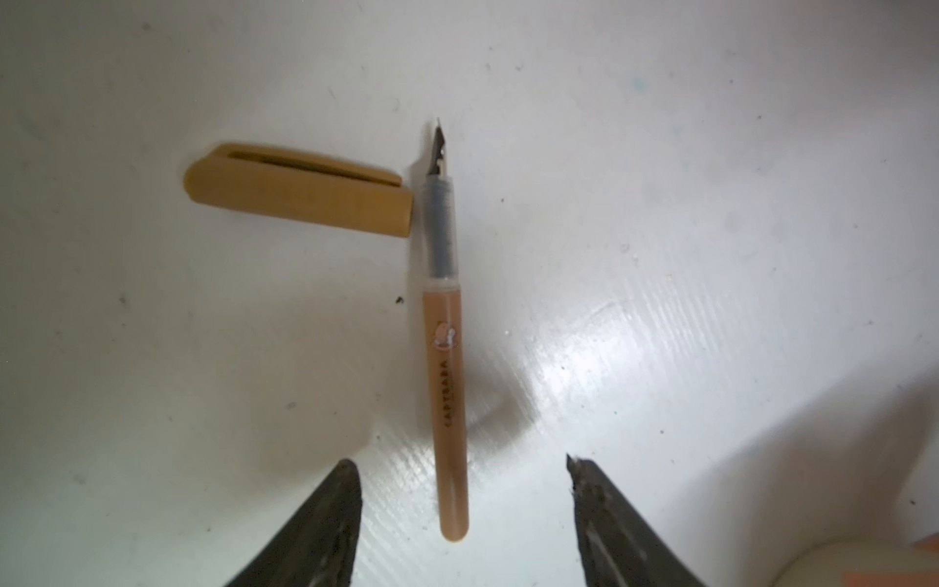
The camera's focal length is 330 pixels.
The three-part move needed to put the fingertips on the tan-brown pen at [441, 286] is one centimetre to the left, four centimetres up and three centimetres forward.
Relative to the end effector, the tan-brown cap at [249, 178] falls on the left.
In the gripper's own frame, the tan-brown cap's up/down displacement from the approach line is seven centimetres up.
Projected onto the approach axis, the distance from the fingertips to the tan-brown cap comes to three centimetres.
